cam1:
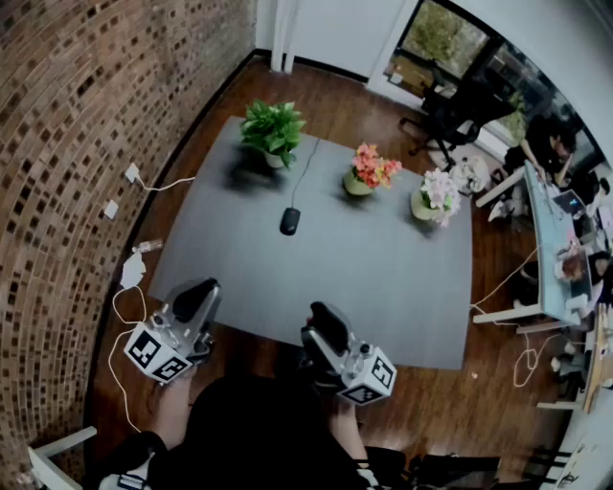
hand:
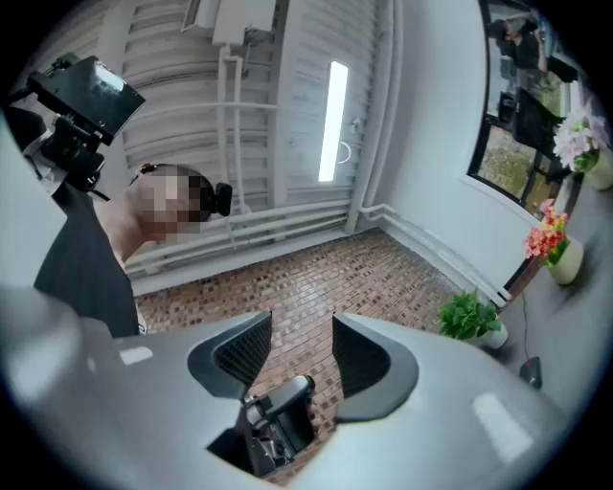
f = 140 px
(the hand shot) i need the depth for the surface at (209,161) About 1.29 m.
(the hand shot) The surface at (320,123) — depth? About 1.63 m.
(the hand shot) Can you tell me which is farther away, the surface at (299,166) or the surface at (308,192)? The surface at (308,192).
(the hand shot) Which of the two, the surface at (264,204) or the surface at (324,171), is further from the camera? The surface at (264,204).
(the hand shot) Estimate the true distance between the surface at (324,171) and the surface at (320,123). About 0.87 m.
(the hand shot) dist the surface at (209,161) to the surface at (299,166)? About 1.14 m.
